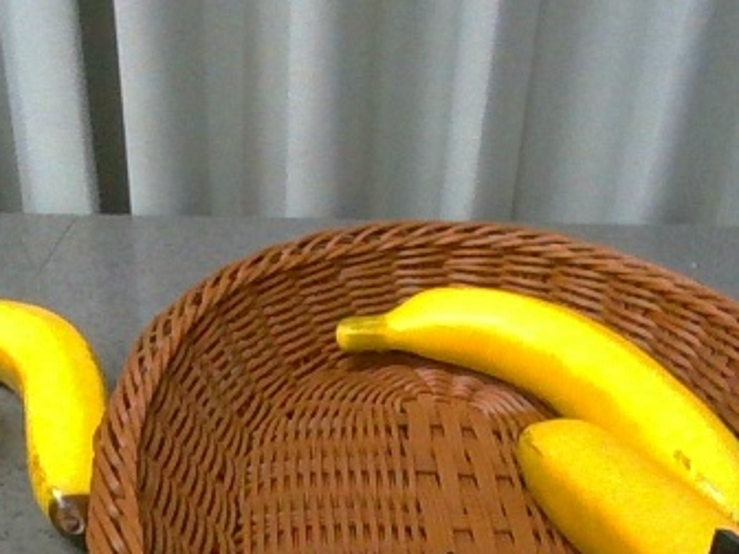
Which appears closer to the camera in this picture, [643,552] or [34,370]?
[643,552]

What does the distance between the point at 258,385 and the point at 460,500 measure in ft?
0.337

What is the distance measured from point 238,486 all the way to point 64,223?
34.6 cm

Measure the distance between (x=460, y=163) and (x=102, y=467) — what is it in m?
0.453

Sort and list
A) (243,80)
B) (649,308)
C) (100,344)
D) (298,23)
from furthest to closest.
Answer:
1. (243,80)
2. (298,23)
3. (100,344)
4. (649,308)

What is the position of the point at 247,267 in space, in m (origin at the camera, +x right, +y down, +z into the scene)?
(-0.055, -0.004, 0.392)

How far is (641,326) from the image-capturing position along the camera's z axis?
408 mm

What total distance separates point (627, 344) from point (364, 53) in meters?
0.328

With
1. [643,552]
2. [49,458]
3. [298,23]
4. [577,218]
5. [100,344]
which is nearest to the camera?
[643,552]

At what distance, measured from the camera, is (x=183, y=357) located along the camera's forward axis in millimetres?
335

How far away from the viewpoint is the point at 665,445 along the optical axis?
1.072ft

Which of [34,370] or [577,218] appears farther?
[577,218]

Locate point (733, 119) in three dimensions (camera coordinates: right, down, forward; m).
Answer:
(0.256, -0.110, 0.674)

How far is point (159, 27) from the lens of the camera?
0.588 meters

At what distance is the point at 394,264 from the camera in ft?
1.415

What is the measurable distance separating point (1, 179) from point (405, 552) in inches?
19.01

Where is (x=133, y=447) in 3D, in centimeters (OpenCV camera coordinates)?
(-7.5, 5.4, 26.9)

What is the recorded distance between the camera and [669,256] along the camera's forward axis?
0.611m

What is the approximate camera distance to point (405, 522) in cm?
32.3

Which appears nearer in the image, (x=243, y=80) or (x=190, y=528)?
(x=190, y=528)

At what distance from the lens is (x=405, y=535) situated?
0.317 m

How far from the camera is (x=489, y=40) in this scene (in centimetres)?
62.1

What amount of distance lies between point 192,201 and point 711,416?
41.8cm
